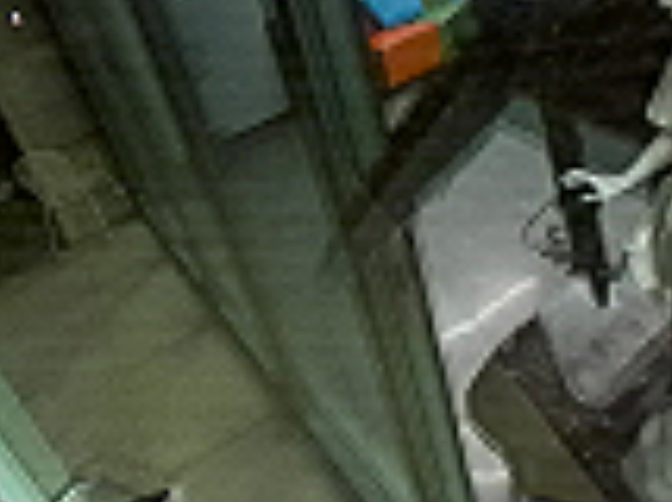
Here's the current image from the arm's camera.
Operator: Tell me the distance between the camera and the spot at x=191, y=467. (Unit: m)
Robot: 1.92
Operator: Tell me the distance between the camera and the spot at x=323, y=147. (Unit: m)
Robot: 0.73
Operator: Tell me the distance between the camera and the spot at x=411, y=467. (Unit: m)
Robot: 1.24
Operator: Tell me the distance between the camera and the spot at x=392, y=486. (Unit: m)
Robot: 1.44
